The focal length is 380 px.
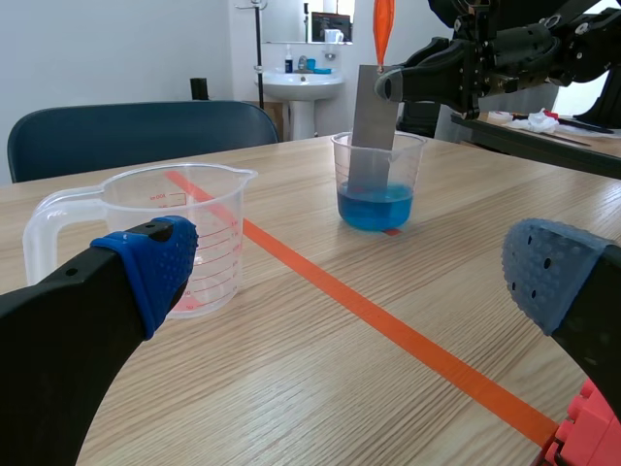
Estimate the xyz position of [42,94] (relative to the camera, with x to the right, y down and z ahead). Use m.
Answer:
(-1.200, -0.643, 1.667)

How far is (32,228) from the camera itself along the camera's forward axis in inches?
8.63

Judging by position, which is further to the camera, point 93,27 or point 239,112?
point 93,27

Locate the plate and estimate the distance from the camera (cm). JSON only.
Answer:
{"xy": [374, 107], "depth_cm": 36.4}

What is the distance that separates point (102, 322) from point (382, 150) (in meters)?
0.295

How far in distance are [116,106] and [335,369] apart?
629 millimetres

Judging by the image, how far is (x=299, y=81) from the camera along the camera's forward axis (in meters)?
2.360

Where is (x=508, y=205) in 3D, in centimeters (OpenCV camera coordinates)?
(24.2, -4.3, 47.0)

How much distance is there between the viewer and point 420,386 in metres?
0.213

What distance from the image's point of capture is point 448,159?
0.665 metres

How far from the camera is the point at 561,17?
350 millimetres

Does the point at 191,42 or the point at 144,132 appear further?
the point at 191,42

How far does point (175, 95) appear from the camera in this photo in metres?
2.158

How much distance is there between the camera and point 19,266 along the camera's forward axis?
1.031ft

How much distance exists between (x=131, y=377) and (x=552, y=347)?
0.848ft

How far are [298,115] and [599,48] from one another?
224.1cm

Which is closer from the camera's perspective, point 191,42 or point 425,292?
point 425,292

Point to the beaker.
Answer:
(376, 180)

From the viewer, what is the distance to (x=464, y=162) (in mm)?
648
